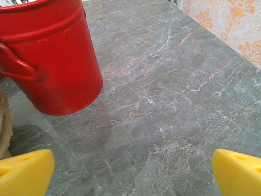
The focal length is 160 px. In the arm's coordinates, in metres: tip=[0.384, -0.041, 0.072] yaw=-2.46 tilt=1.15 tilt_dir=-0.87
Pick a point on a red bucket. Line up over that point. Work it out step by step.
Red bucket: at (49, 57)
Where the gripper would land: (135, 180)
Gap right in the image ≈ -0.065 m
Gap up in the image ≈ 0.069 m
Image right, in the arm's axes = (cos(yaw), sin(yaw)) = (cos(-2.46), sin(-2.46)) = (-0.777, -0.630)
Image up, in the arm's axes = (-sin(yaw), cos(yaw)) = (0.630, -0.777)
Move = gap right * image right + gap up * image up = -0.065 * (-0.777, -0.630) + 0.069 * (0.630, -0.777) = (0.094, -0.013) m
New position = tip + move = (0.384, -0.041) + (0.094, -0.013) = (0.478, -0.054) m
Distance to move = sqrt(0.094^2 + (-0.013)^2) = 0.095 m
Lined up before the move (within 0.02 m)? 0.095 >= 0.02, so no
